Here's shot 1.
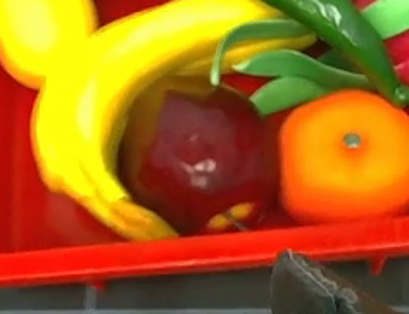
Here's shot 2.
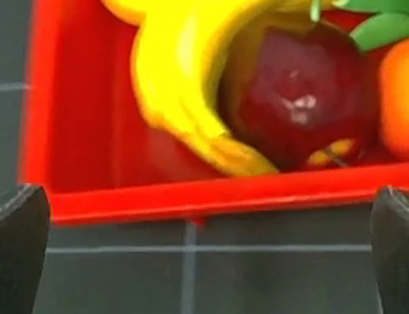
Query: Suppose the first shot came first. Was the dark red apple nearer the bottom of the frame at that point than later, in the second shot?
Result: yes
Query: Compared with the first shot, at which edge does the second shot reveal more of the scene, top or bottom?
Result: bottom
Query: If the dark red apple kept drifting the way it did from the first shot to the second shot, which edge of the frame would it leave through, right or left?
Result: right
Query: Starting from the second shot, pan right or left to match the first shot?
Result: right
